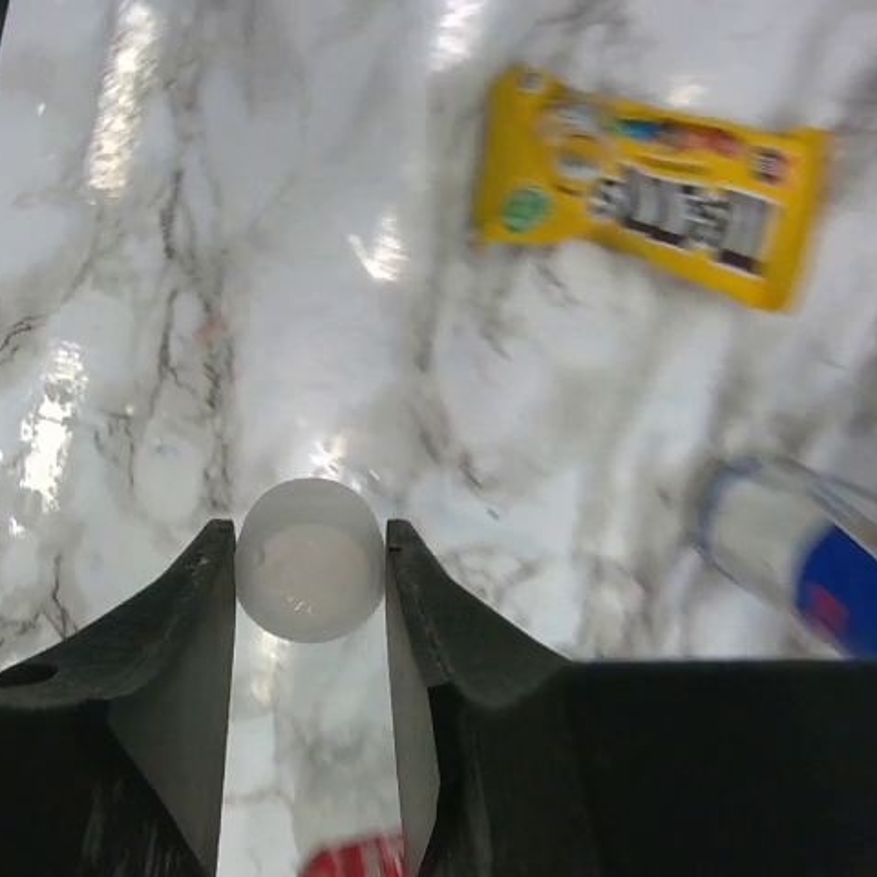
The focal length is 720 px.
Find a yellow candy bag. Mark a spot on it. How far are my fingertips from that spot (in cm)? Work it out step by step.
Where the fingertips would meet: at (313, 537), depth ≈ 14.9 cm
Yellow candy bag: at (713, 200), depth ≈ 24.2 cm
Ahead = object depth − fingertip depth = 24.2 − 14.9 = 9.3 cm
Right of the fingertips ≈ 13.2 cm
Down from the fingertips ≈ -10.2 cm
Total distance = √(ahead² + right² + down²) = √(9.3² + 13.2² + (-10.2)²) = 19.1 cm
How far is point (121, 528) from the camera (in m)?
0.277
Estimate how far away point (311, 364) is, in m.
0.268
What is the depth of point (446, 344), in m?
0.271
